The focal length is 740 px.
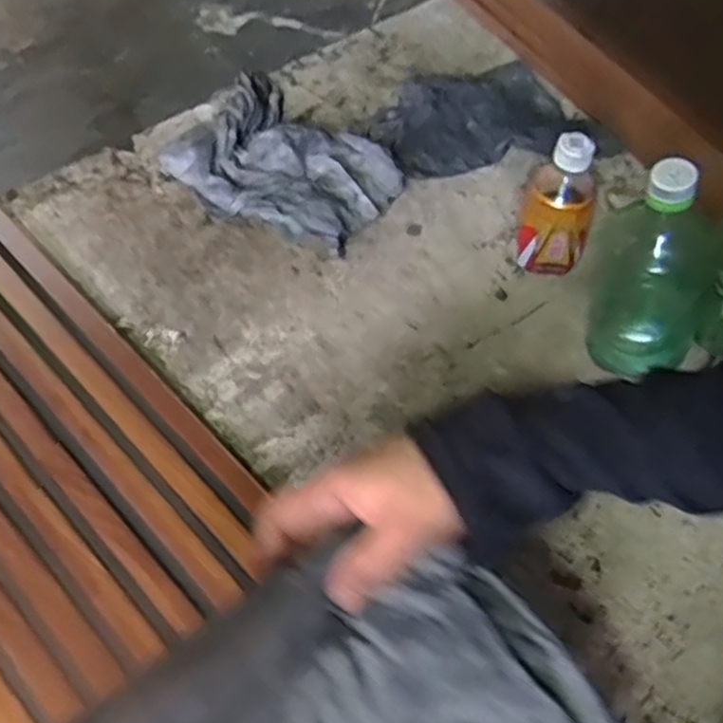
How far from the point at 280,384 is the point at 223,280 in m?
0.13

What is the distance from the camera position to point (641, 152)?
2.555 feet

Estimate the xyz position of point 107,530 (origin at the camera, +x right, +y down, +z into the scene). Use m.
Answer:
(-0.193, 0.130, 0.561)

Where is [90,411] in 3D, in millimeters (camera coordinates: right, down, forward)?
(-224, 43, 618)

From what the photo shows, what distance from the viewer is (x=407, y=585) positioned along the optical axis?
0.36 m

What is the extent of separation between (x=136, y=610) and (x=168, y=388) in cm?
19.0

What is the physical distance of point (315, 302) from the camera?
0.70m

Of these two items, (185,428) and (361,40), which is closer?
(185,428)

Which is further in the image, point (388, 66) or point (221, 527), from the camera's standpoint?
point (388, 66)

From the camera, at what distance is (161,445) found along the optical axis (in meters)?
0.60

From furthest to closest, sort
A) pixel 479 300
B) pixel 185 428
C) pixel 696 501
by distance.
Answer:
pixel 479 300 → pixel 185 428 → pixel 696 501

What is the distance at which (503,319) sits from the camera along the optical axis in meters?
0.68

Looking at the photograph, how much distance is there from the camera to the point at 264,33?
2199 millimetres

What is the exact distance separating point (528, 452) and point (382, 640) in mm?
119

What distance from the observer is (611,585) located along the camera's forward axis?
0.55 m

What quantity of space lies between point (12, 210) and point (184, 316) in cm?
22.2

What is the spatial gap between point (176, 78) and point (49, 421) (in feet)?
5.49

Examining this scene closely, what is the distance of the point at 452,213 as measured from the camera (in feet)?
2.46

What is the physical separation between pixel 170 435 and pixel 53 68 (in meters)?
1.75

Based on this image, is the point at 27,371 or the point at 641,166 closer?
the point at 27,371

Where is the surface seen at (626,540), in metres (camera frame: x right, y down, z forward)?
(0.209, 0.142, 0.567)

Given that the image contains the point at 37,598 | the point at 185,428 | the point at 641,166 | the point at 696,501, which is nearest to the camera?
the point at 696,501

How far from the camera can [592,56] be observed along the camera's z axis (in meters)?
0.77
